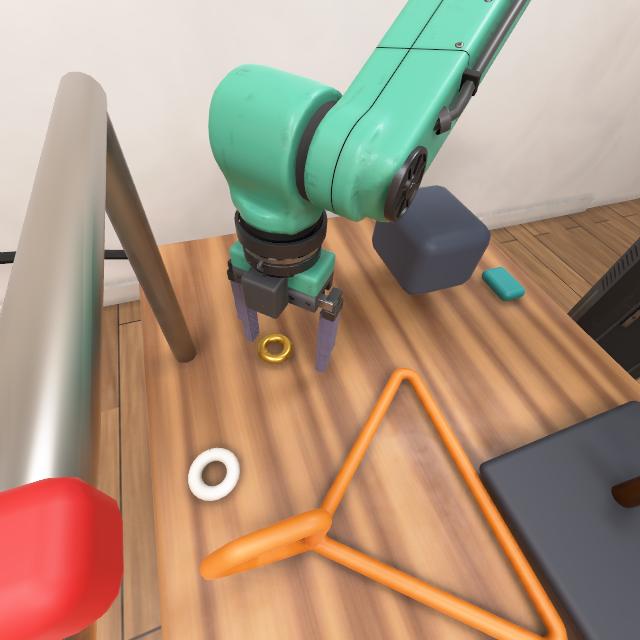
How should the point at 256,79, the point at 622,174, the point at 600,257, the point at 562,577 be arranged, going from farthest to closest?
the point at 622,174
the point at 600,257
the point at 562,577
the point at 256,79

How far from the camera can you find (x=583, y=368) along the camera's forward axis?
445 millimetres

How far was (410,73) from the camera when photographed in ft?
0.59

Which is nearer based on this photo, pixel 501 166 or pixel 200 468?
pixel 200 468

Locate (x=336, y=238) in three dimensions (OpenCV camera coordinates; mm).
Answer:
(28, -136, 581)

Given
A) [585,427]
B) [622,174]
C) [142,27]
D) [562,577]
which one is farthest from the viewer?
[622,174]

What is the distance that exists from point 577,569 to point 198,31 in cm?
127.5

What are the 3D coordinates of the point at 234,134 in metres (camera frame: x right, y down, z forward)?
(-0.048, -0.103, 0.193)

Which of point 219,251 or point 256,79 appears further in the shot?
point 219,251

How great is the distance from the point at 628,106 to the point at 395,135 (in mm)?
2277

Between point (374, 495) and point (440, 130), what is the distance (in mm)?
308

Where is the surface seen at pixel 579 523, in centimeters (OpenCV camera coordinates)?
(22.7, 17.8, 30.4)

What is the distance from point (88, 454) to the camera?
0.272ft

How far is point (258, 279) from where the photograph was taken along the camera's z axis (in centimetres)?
27.0

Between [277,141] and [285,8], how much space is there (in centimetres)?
107.8

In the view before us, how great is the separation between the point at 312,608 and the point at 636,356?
82.6cm

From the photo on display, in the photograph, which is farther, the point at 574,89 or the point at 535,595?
the point at 574,89

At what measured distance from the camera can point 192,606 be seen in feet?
0.90

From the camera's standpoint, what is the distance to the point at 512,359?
44.7cm

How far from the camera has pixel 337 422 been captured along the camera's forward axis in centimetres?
37.8

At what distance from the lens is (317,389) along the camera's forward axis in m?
0.40

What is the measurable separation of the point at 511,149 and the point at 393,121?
180.8 cm

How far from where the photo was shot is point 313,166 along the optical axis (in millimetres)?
182
